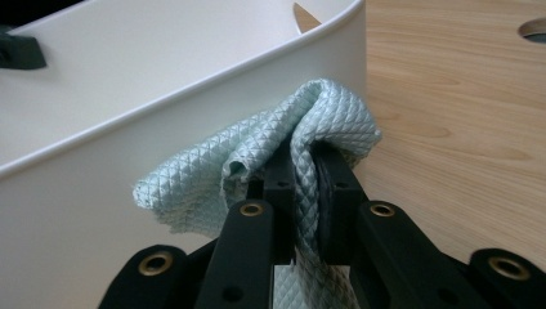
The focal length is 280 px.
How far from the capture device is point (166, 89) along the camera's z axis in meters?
0.26

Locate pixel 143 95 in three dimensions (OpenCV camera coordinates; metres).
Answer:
(-0.118, -0.054, 0.256)

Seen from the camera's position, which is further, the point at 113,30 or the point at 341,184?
the point at 113,30

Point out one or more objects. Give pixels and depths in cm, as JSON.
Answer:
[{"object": "cloth", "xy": [303, 135], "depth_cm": 8.9}]

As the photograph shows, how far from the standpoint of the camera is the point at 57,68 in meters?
0.23

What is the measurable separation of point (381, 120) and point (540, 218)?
12.5 cm

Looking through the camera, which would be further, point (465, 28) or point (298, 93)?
point (465, 28)

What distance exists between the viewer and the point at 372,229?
6.3 cm

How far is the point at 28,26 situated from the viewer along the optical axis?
20.5 cm

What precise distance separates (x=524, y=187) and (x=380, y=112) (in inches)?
4.57

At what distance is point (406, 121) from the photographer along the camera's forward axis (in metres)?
0.24

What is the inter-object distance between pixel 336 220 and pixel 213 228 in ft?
0.16

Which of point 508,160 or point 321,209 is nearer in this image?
point 321,209

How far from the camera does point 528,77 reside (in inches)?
9.31

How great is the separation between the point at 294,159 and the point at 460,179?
164 mm

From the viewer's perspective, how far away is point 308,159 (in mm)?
87

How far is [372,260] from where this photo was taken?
0.06 metres

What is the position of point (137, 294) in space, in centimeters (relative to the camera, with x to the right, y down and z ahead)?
(-2.5, 2.5, 5.0)
